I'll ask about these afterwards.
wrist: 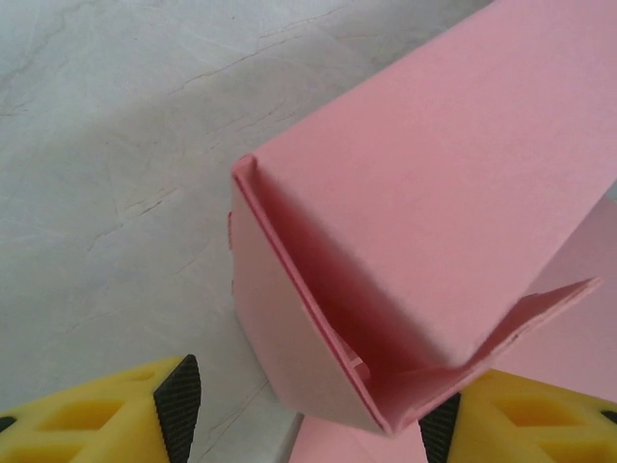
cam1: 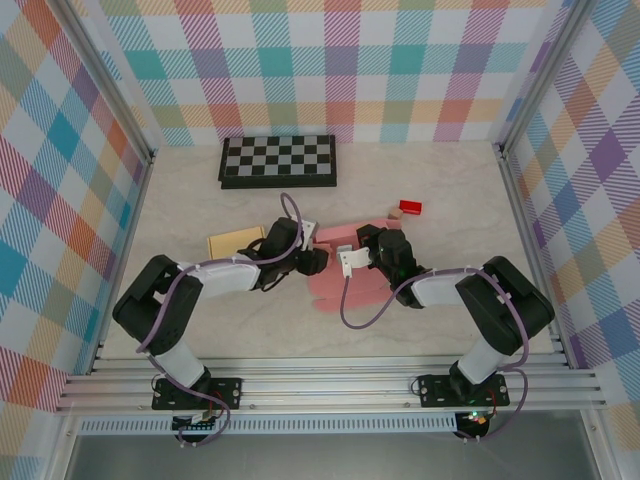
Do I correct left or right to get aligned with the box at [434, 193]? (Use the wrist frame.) right
